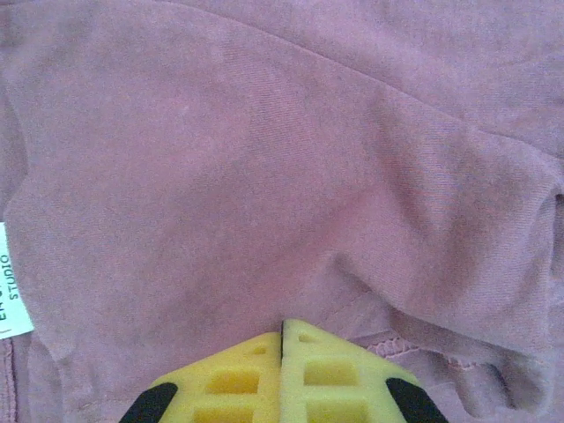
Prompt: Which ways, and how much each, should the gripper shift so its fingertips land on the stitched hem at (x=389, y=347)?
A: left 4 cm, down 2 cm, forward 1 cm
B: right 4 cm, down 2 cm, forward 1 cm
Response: B

